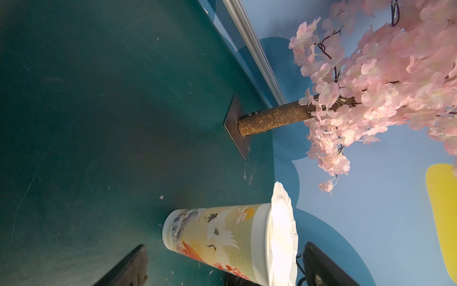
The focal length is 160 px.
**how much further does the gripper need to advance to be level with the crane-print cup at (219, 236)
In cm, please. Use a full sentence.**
Moving straight along its axis, the tool tip reaches the level of the crane-print cup at (219, 236) after 5.6 centimetres.

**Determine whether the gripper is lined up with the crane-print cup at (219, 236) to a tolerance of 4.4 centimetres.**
No

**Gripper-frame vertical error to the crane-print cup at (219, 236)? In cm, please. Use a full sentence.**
For the arm to point straight at the crane-print cup at (219, 236), its up/down shift in gripper coordinates is 7.4 centimetres down.

